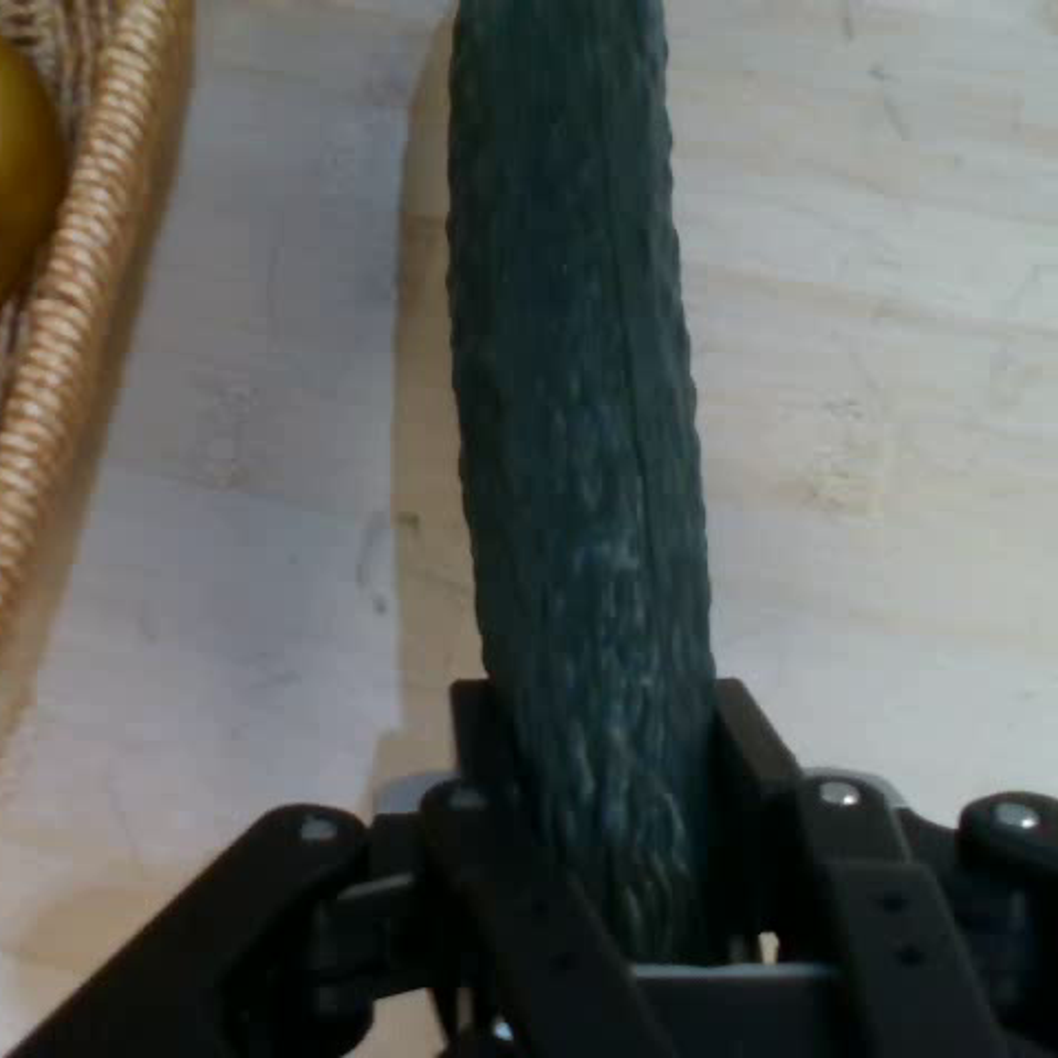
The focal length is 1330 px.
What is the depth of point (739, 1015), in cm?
10.4
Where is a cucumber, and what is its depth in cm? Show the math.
Location: (583, 479)
Endpoints: (462, 490), (700, 471)
Size in the image = sqrt((700 - 462)**2 + (490 - 471)**2) = 239 px
Physical size ~ 3.0 cm
Depth = focal length * physical size / size in the image = 1330 * 3.0 / 239 = 16.7 cm
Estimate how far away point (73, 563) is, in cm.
26.9
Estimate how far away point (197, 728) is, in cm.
25.8
